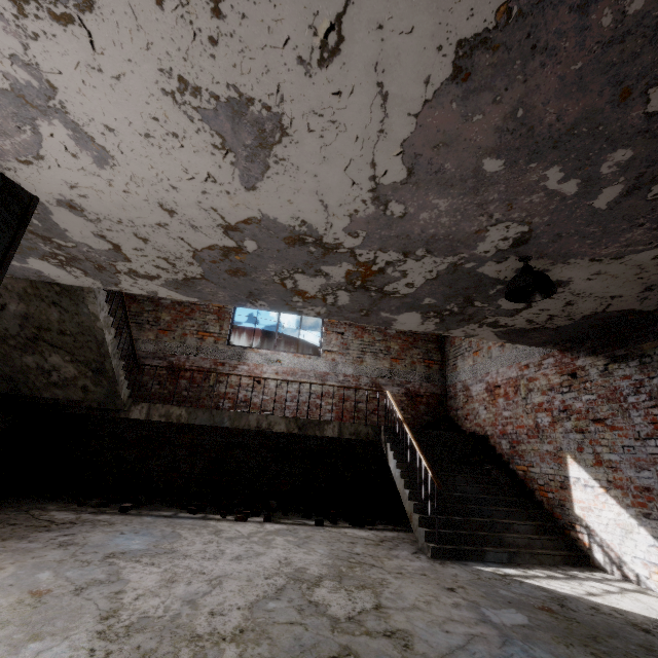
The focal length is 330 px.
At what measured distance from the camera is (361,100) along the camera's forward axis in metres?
1.89

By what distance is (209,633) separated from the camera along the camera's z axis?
7.60 ft

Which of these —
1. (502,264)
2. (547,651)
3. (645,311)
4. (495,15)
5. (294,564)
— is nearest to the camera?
(495,15)

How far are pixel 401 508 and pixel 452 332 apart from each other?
16.7ft

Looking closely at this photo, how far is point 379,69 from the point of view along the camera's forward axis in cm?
173

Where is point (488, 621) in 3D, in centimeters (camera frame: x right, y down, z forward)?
(138, 253, 285)

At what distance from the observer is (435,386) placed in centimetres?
942

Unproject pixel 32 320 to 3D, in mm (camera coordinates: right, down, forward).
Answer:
(-4737, -140, 5254)

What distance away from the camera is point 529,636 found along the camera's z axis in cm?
266

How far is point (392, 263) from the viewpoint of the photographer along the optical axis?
3527 mm

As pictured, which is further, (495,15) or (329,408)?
(329,408)

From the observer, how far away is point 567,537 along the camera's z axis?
5.06m

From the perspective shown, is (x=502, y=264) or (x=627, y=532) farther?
(x=627, y=532)

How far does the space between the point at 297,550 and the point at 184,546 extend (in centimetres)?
140

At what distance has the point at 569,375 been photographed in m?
5.45

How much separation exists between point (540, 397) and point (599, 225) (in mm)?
4230

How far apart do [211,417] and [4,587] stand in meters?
4.09

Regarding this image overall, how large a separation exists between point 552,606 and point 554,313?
324 cm

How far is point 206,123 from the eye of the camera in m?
2.12

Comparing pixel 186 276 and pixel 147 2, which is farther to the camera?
pixel 186 276

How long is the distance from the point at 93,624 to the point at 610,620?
439 centimetres

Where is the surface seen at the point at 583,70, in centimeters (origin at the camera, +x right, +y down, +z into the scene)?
(128, -130, 166)

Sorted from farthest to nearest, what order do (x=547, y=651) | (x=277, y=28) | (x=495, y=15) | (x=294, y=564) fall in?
(x=294, y=564) → (x=547, y=651) → (x=277, y=28) → (x=495, y=15)
